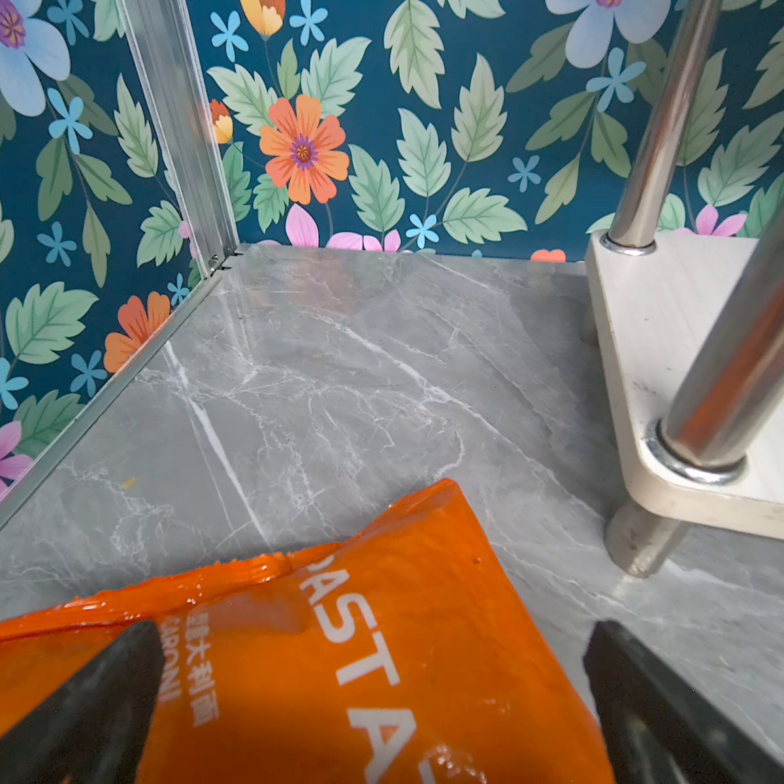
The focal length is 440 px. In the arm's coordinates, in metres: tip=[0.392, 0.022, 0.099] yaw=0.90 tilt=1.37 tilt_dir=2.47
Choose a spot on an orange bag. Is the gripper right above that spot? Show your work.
Orange bag: at (319, 685)
Spot straight below the gripper: (377, 703)
Offset right in the picture: about -0.015 m
Offset up in the picture: about 0.003 m
Picture right, in the arm's axes = (cos(yaw), sin(yaw)) = (cos(0.90), sin(0.90)) = (0.622, 0.783)
Picture up, in the arm's axes = (-sin(yaw), cos(yaw)) = (-0.783, 0.622)
Move = offset right * picture right + offset up * picture up = -0.015 * (0.622, 0.783) + 0.003 * (-0.783, 0.622) = (-0.012, -0.010) m
Target = tip + move = (0.392, 0.022) + (-0.012, -0.010) = (0.380, 0.012) m
Length of the move = sqrt((-0.012)^2 + (-0.010)^2) = 0.016 m
Lined up (within 0.02 m)? 0.016 < 0.02, so yes
